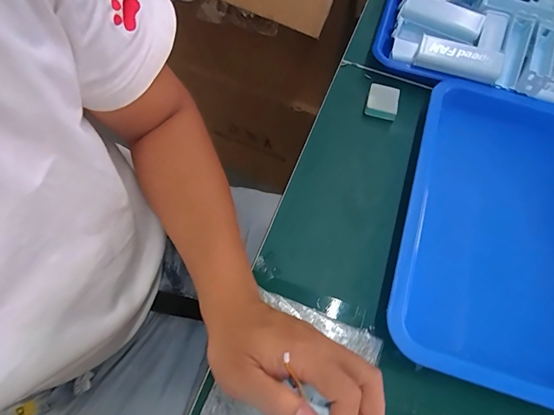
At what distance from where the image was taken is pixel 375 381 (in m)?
0.243

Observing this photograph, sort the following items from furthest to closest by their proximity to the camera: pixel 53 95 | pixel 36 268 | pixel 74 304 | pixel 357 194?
pixel 357 194, pixel 74 304, pixel 36 268, pixel 53 95

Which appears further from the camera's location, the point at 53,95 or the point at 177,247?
the point at 177,247

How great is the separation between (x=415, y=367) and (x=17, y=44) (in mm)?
367

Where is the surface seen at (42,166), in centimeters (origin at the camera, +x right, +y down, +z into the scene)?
(-15.1, -2.7, 24.6)

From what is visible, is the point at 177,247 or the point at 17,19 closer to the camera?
the point at 17,19

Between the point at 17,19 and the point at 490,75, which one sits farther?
the point at 490,75

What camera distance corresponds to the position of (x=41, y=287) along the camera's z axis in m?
0.298

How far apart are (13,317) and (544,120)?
557 mm

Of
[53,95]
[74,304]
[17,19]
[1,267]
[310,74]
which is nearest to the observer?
[17,19]

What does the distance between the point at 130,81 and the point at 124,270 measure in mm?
181

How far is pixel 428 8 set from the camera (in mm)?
456

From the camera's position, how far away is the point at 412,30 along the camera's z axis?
465mm

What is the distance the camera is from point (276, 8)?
537 mm

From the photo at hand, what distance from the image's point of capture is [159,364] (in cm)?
45.5

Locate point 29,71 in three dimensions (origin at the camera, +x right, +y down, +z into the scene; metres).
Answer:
(-0.140, -0.077, 0.217)

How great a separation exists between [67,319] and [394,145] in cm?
37.6

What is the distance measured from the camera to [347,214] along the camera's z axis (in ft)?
1.275

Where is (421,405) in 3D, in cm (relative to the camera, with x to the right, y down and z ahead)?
(12.5, 17.1, 29.8)

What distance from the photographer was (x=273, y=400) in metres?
0.227

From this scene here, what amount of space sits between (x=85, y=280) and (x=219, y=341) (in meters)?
0.146

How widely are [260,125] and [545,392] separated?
0.852 meters

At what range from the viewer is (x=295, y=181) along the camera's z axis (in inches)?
16.36
